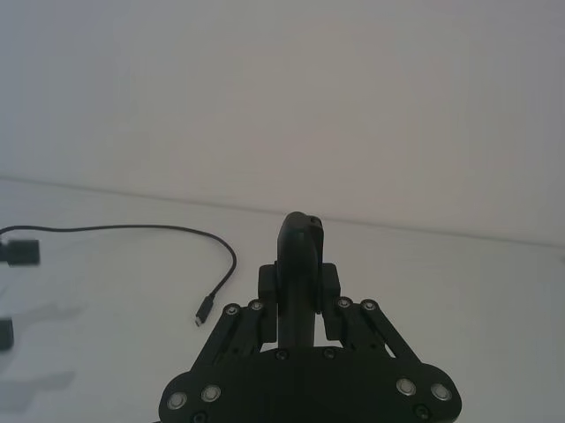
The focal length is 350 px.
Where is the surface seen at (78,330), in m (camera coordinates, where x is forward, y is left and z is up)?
(0.290, 0.170, -0.100)

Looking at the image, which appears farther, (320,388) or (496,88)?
(496,88)

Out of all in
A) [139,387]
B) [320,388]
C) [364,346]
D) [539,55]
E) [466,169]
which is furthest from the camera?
[466,169]

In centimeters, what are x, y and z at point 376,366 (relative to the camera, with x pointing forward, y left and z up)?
(10.4, -2.9, -4.7)

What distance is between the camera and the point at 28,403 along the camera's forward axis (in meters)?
0.239

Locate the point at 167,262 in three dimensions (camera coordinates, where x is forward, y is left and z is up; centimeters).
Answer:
(36.5, 11.9, -5.3)

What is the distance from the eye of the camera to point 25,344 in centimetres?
27.8

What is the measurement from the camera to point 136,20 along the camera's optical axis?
41.9 centimetres

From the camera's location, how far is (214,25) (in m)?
0.399

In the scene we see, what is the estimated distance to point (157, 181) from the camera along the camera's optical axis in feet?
1.738

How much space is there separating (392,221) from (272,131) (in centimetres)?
19.4

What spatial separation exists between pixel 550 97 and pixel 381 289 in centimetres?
26.2

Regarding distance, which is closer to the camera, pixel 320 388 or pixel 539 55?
pixel 320 388

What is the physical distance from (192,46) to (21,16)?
24.1 cm

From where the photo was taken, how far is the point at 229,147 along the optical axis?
473mm

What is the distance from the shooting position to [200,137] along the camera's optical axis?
18.75 inches

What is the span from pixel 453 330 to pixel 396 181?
8.09 inches

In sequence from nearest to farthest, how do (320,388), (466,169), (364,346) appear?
1. (320,388)
2. (364,346)
3. (466,169)

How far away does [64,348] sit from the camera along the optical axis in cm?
27.5

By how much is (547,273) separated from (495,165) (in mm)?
131

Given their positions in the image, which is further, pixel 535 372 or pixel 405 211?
pixel 405 211

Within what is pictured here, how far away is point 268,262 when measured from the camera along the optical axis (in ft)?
1.190

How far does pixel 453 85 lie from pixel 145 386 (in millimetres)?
403
